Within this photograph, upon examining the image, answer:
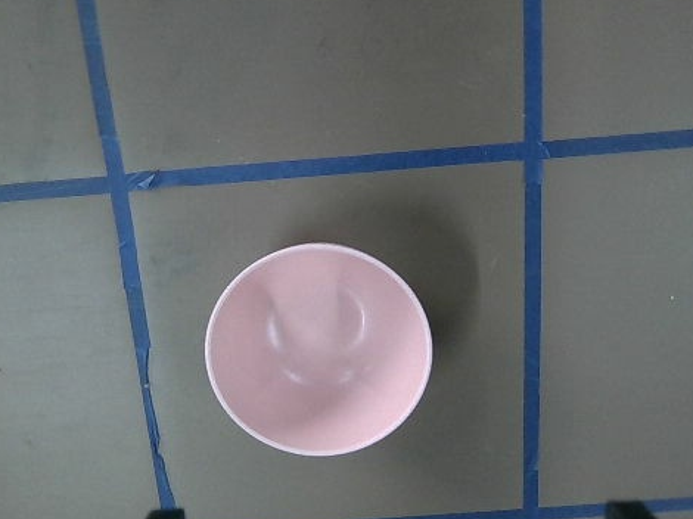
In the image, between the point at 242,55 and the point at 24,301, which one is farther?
the point at 24,301

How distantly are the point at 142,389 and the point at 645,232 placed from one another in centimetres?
31.4

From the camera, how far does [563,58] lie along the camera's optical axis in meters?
0.371

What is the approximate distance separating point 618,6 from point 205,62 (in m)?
0.221

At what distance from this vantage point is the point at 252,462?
0.434m

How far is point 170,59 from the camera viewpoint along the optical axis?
370 mm

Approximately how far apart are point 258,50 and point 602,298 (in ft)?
0.796

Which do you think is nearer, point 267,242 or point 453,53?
point 453,53

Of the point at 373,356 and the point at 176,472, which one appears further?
the point at 176,472

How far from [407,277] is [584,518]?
0.665 feet

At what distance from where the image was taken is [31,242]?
1.296ft

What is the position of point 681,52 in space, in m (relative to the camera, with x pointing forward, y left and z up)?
(0.370, -0.180, 0.111)

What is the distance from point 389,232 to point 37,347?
0.734ft

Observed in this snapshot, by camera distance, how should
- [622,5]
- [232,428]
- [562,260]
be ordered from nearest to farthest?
[622,5] < [562,260] < [232,428]

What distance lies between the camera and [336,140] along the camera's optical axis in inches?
15.03

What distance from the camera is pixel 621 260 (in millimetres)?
400

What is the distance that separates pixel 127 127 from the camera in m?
0.379

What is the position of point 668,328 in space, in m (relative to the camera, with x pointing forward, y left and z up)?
(0.411, -0.193, -0.041)

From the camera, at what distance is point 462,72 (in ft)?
1.222

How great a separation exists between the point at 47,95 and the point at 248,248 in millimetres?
137

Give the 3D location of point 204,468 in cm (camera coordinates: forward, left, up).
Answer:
(43.5, 9.1, -13.4)

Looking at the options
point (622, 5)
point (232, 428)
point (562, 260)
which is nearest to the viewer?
point (622, 5)

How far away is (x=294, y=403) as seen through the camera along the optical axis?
395 mm
